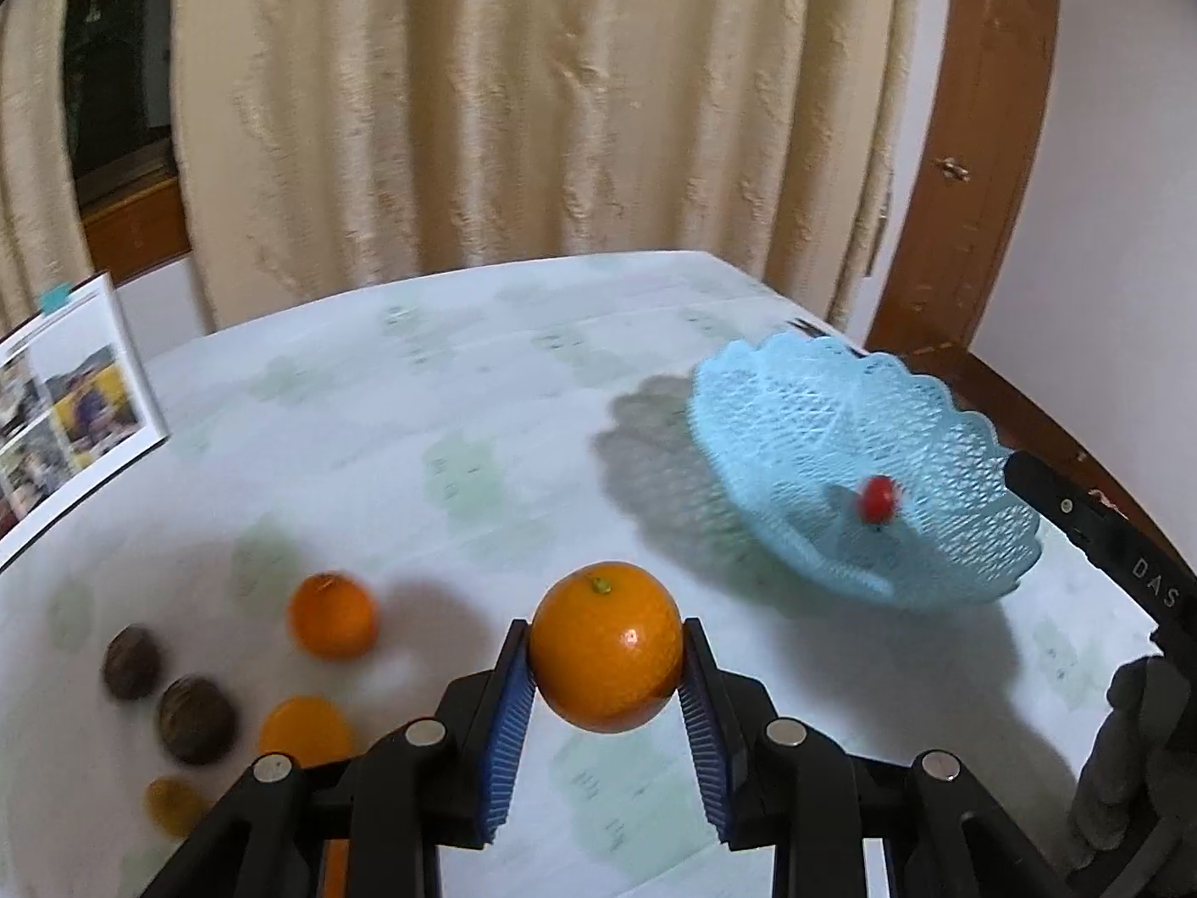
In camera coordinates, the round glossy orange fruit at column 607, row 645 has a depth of 10cm.
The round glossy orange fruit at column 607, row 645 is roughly 3cm across.
